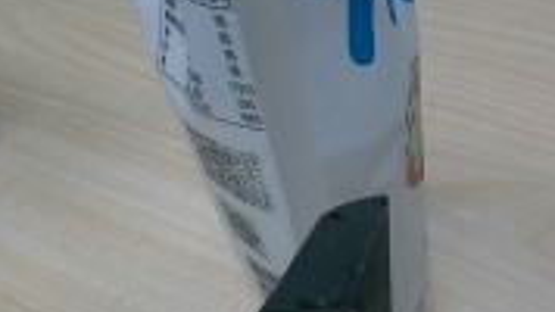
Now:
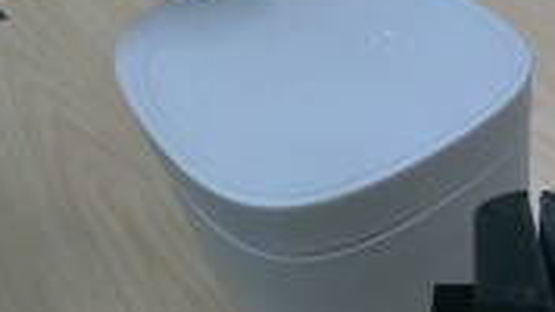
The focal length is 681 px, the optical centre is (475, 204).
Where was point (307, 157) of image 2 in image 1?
out of view
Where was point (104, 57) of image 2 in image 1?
out of view
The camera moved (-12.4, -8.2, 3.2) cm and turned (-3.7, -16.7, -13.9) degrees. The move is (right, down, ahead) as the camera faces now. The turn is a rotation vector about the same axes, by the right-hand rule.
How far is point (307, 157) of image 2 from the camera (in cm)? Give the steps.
Match in image 1: out of view, so can't triangulate
Depth by eye ≈ 11.8 cm
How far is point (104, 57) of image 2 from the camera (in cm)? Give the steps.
Match in image 1: out of view, so can't triangulate
Depth by eye ≈ 34.9 cm
